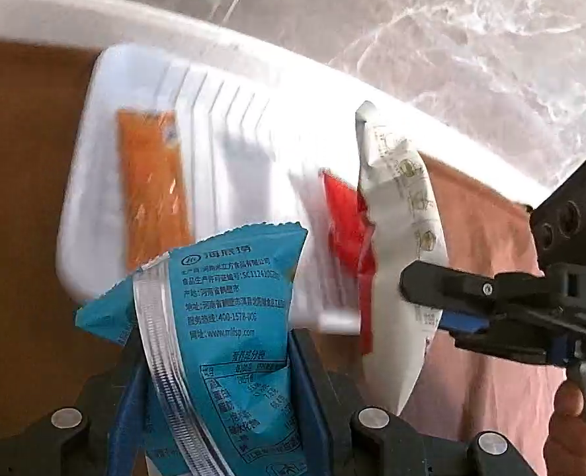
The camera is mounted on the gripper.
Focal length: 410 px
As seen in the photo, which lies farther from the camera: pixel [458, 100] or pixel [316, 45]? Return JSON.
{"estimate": "pixel [458, 100]"}
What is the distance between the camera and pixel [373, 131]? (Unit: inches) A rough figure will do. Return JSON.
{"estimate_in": 8}
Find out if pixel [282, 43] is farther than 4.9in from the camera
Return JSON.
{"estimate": true}
